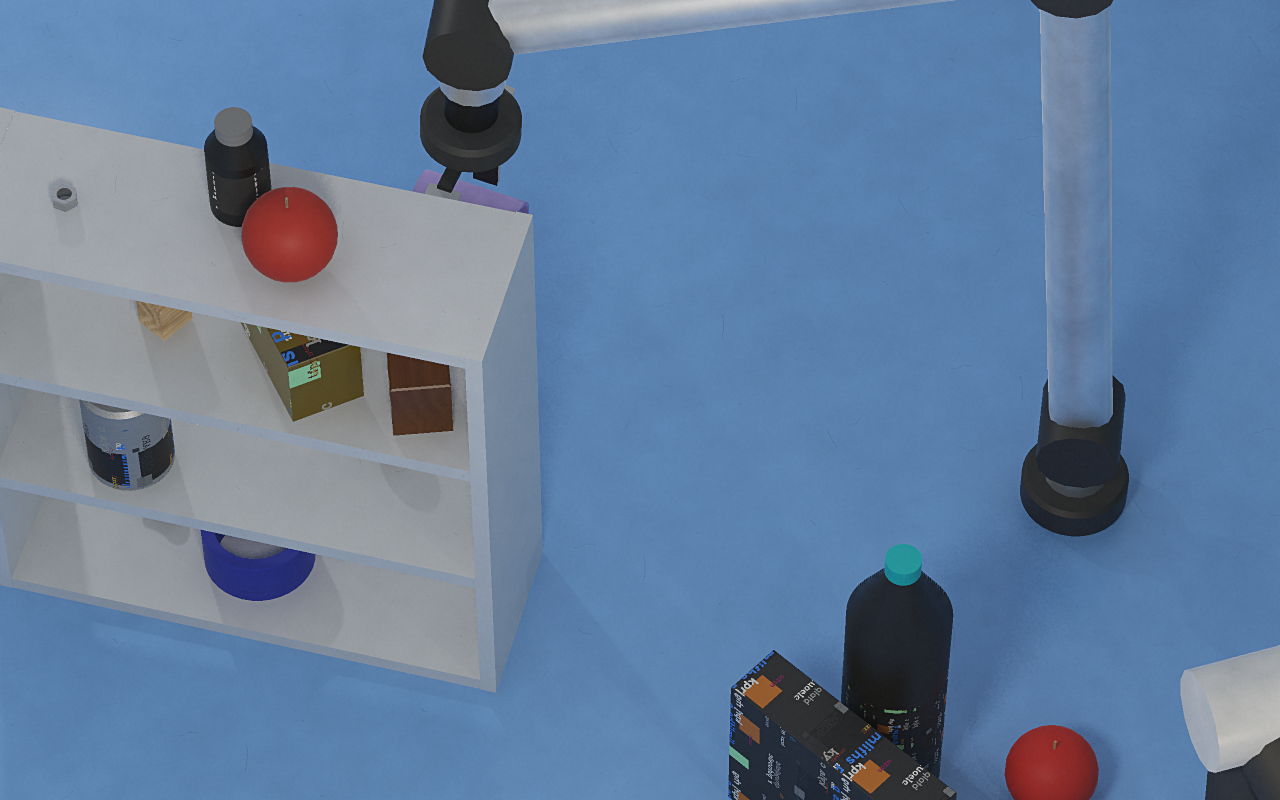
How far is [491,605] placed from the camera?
4247 millimetres

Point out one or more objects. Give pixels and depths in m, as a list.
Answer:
- block (419, 395): 4.078 m
- bottle (235, 165): 3.996 m

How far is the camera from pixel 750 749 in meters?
4.199

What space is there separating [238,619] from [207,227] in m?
0.465

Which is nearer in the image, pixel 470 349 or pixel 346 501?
pixel 470 349

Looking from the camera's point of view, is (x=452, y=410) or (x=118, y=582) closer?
(x=452, y=410)

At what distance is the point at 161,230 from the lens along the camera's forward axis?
4.053 metres

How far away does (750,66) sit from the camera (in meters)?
4.778

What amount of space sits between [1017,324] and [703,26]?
0.705 m

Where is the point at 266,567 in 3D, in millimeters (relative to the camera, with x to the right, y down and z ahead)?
(-324, 145, 4357)

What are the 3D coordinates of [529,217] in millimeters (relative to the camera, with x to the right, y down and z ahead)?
(-89, -147, 4060)

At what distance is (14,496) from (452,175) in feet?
1.688

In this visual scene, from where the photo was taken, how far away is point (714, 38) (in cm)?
479.9

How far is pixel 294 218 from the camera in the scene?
3971 millimetres

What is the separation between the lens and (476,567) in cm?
420.7

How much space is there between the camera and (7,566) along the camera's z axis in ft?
14.416

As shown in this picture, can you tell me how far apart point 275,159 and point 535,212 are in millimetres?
252
